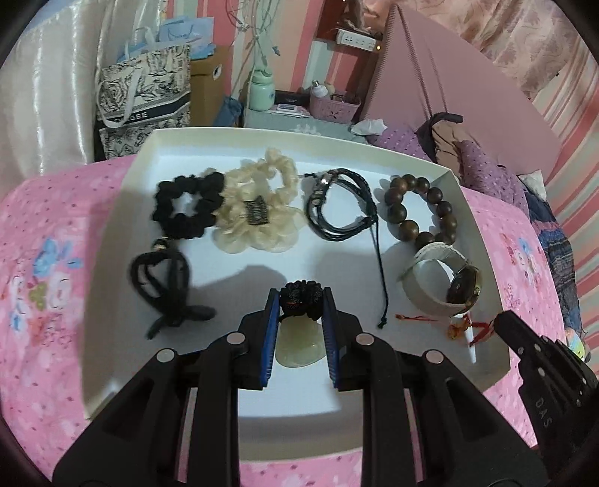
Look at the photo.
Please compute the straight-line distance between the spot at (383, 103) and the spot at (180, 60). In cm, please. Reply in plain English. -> The estimated distance from the spot at (180, 60) to the spot at (383, 103) is 70.3 centimeters.
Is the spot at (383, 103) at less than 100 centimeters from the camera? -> Yes
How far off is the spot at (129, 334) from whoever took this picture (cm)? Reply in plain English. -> The camera is separated from the spot at (129, 334) by 11.6 centimeters.
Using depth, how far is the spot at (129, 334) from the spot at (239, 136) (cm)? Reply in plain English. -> The spot at (129, 334) and the spot at (239, 136) sit about 18.2 centimeters from each other.
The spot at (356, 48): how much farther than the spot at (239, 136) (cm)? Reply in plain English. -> The spot at (356, 48) is more remote from the camera than the spot at (239, 136) by 44.4 centimeters.
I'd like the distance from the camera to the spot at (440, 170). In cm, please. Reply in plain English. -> Along the camera's viewing axis, the spot at (440, 170) is 22.7 centimeters out.
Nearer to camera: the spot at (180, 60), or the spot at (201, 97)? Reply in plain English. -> Depth-wise, of the spot at (180, 60) and the spot at (201, 97), the nearer is the spot at (180, 60).
